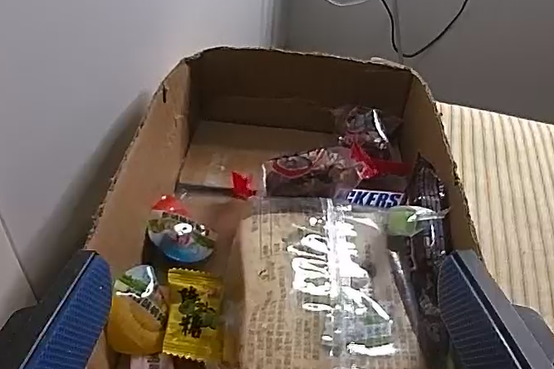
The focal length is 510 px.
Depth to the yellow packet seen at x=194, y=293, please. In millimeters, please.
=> 231
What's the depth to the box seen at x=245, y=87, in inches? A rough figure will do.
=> 15
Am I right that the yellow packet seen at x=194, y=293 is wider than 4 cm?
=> No.
